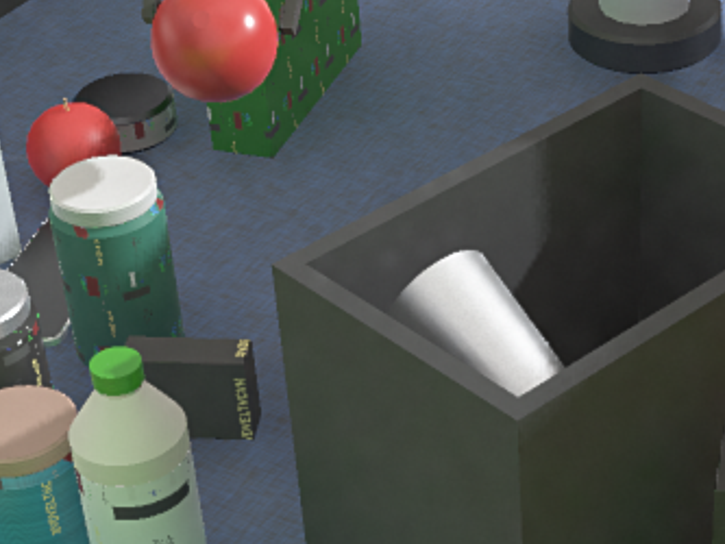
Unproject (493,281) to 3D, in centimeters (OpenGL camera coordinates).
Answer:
(7.3, -0.5, -112.1)

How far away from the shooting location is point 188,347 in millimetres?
1328

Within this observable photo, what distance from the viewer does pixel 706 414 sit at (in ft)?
3.635

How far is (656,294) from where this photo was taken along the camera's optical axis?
4.377 feet

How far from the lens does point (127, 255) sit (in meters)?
1.354

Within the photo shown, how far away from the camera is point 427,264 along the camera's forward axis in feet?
3.908

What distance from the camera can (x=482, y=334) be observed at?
1.097 m

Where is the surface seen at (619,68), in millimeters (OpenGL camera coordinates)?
(222, 176, -1718)

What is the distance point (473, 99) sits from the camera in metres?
1.704

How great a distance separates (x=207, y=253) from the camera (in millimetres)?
1537

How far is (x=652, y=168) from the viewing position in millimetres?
1283
